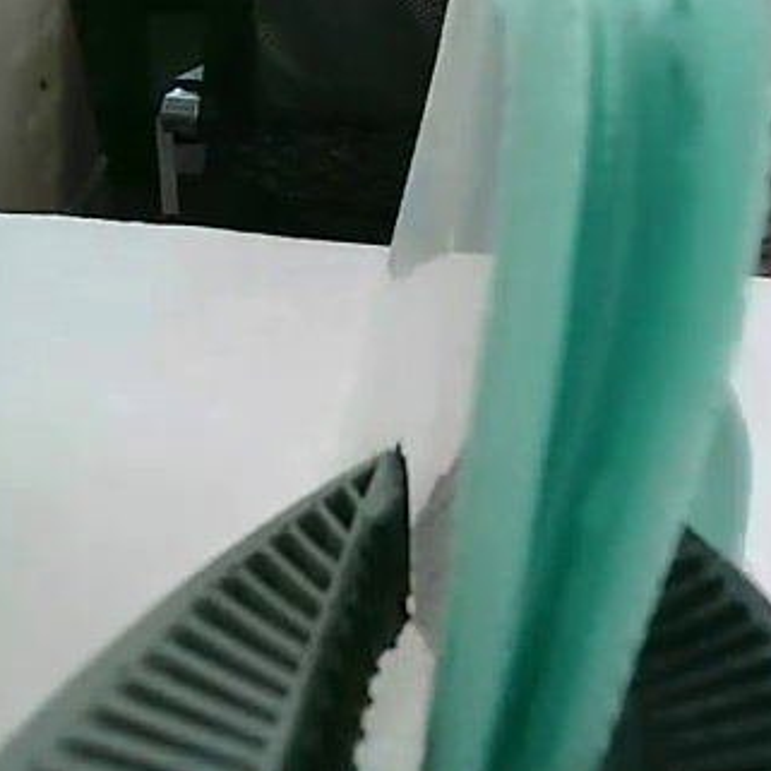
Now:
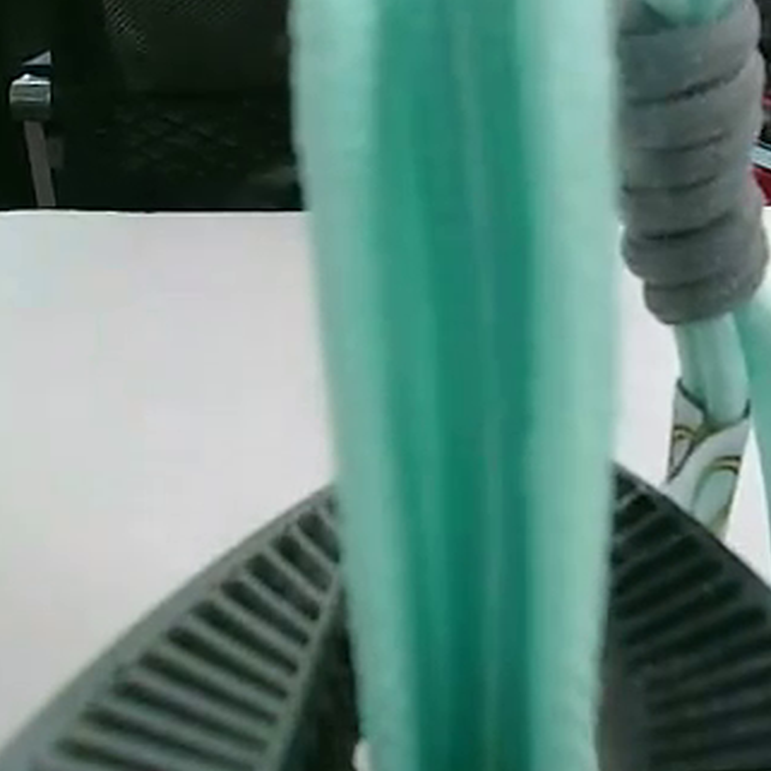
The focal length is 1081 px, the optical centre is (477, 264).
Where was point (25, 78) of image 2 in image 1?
[176, 91]
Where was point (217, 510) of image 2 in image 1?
hidden
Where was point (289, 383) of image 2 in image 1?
[416, 417]
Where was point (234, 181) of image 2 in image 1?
[361, 208]
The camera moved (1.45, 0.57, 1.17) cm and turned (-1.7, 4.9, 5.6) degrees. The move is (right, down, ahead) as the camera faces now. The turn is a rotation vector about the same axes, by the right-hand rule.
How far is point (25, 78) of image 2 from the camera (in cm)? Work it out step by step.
Same point in image 1: (176, 91)
Lens distortion: small
Corrected for the turn = (176, 91) rotated by (1.7, -4.9, -5.6) degrees = (54, 88)
Shift in x = 54 − 25 = 29 px
Pixels from centre = 54 − 477 = -423 px
Depth = (focal length × move right − pixels from centre × move ahead) ÷ shift = (1081 × 1.45 − (-423) × 1.17) ÷ 29 = (1567.45 − (-494.91)) ÷ 29 = 2062.36 ÷ 29 = 71.1 cm
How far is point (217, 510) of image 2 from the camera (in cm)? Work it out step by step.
Same point in image 1: hidden, so can't triangulate
Depth by eye ≈ 31.0 cm
